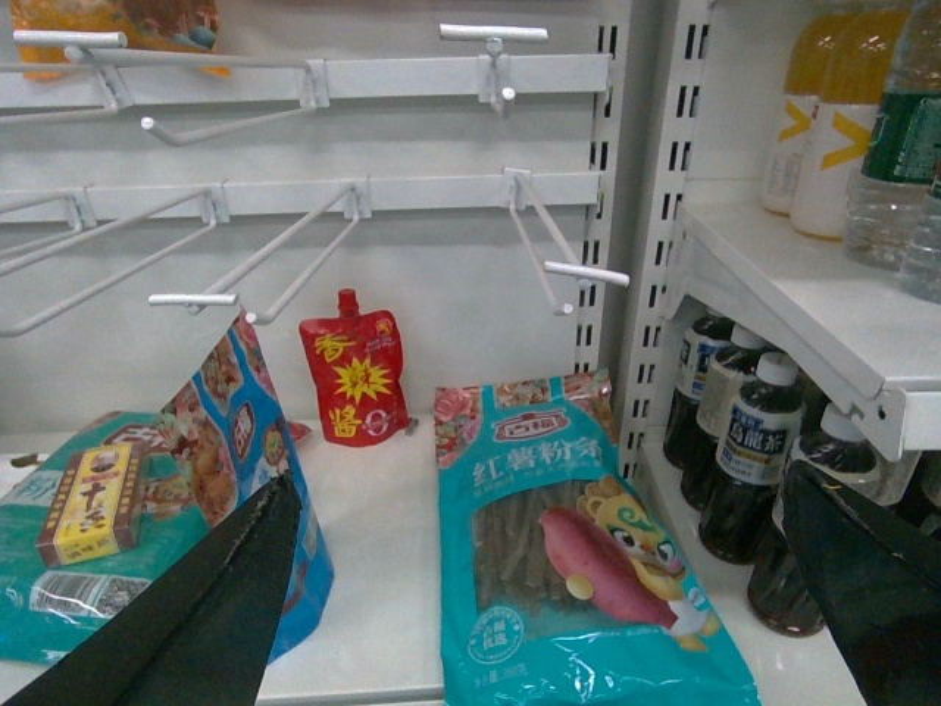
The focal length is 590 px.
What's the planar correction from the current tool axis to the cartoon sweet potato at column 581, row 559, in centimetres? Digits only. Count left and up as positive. (-7, -28)
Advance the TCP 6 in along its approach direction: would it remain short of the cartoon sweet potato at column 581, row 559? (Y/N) Y.
